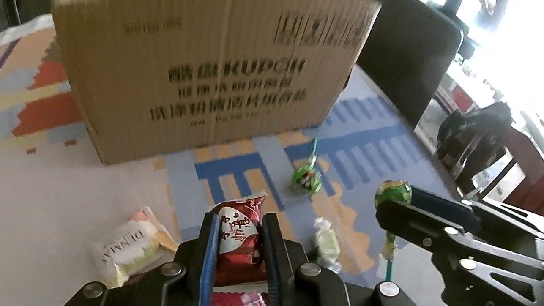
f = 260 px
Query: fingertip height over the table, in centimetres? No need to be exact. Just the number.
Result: 6
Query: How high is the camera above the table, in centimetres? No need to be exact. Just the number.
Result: 19
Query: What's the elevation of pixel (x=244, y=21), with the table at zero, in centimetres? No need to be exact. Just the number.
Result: 12
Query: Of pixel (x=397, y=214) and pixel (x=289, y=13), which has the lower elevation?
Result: pixel (x=397, y=214)
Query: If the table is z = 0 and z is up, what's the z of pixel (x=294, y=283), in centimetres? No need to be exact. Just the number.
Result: 11
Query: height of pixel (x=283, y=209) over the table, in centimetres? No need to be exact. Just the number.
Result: 0
